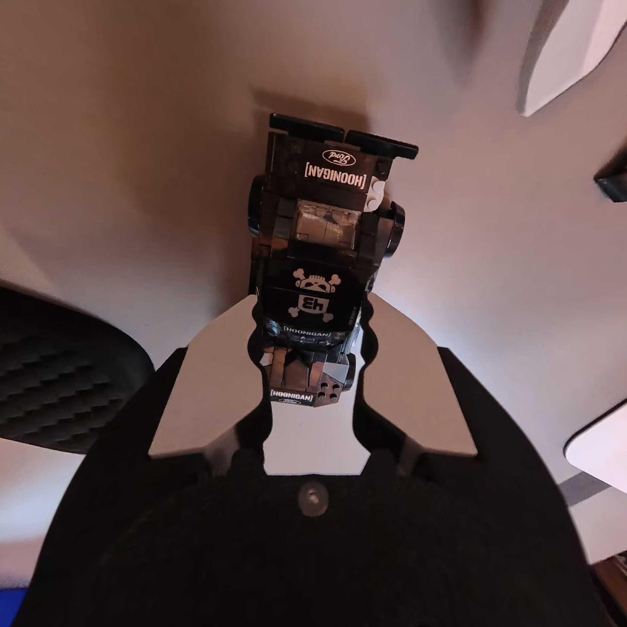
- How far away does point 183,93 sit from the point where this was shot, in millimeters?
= 128
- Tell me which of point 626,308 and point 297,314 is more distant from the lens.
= point 626,308
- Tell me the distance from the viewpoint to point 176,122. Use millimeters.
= 134
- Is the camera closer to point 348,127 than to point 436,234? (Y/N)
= Y.
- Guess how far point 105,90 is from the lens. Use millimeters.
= 128
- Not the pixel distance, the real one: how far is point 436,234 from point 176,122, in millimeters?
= 155
